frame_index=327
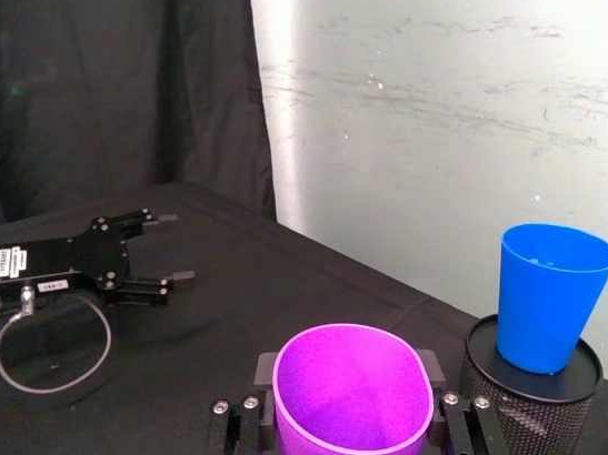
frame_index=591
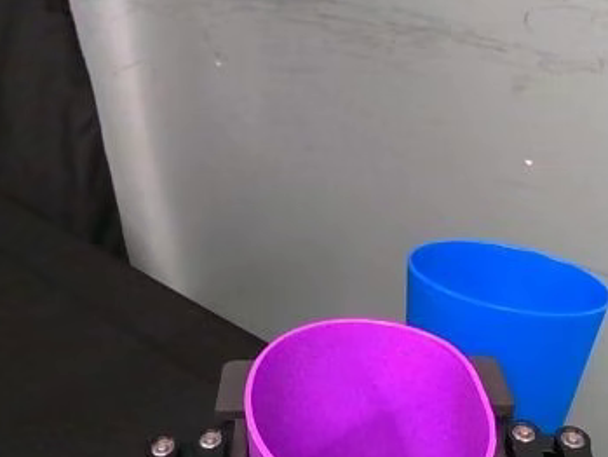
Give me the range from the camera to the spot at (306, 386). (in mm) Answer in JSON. {"answer_mm": 167}
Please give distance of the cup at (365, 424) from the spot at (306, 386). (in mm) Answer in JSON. {"answer_mm": 18}
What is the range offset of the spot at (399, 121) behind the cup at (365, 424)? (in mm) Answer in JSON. {"answer_mm": 523}
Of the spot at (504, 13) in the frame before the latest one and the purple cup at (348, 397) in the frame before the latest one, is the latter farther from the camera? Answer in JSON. {"answer": false}
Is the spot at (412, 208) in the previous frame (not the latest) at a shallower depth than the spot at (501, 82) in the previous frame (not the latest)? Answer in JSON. {"answer": false}
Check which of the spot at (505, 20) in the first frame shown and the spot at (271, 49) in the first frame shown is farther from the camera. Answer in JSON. {"answer": "spot at (271, 49) in the first frame shown"}
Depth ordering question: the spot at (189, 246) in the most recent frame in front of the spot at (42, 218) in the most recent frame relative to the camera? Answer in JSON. {"answer": false}
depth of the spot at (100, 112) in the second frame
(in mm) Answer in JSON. {"answer_mm": 1005}
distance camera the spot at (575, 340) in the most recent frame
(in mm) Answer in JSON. {"answer_mm": 218}
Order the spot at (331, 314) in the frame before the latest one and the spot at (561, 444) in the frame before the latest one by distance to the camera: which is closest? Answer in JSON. {"answer": "spot at (561, 444) in the frame before the latest one"}
